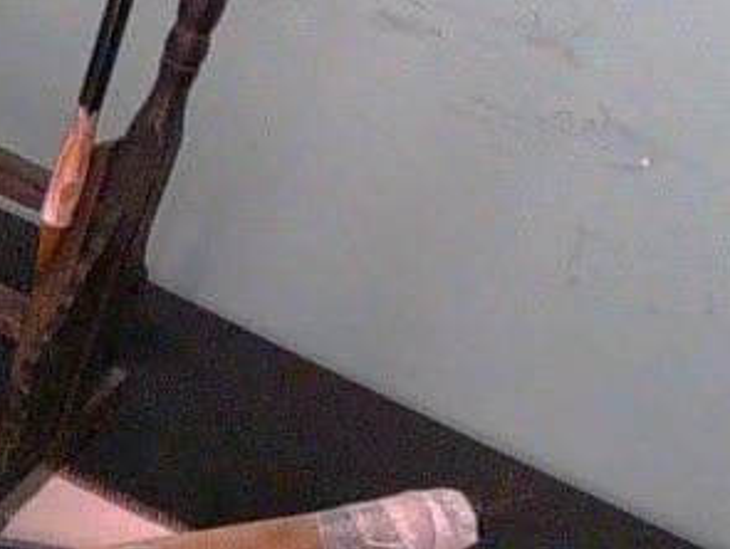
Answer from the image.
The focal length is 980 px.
Q1. Find the depth of pixel (723, 38). A rough figure will do. Reply in plain English.
A1. The image puts pixel (723, 38) at a depth of 397 millimeters.

Q2. Tell me how far it is between pixel (624, 359) and pixel (600, 68). A rough figure will do. Reply in plain English.
A2. The 3D distance between pixel (624, 359) and pixel (600, 68) comes to 135 millimeters.

Q3. What's the range from the camera to pixel (657, 169)? A rough figure will do. Reply in plain English.
A3. The z-distance from the camera to pixel (657, 169) is 422 millimeters.

Q4. Pixel (723, 38) to pixel (657, 169), how far? A rough figure will do. Reply in plain English.
A4. The direct distance between pixel (723, 38) and pixel (657, 169) works out to 59 millimeters.

